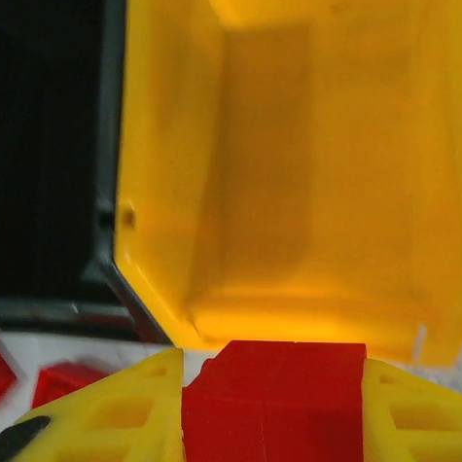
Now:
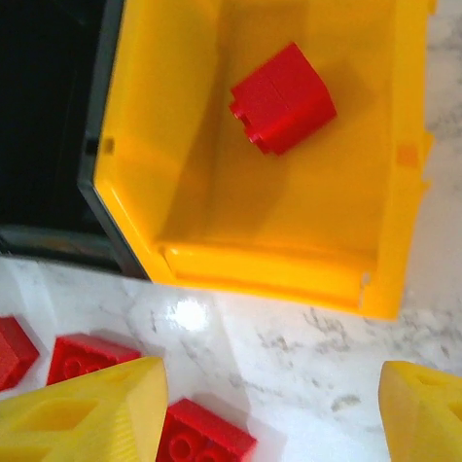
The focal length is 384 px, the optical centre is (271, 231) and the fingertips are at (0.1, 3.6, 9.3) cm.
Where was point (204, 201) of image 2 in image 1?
[218, 251]
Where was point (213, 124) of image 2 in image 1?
[218, 166]
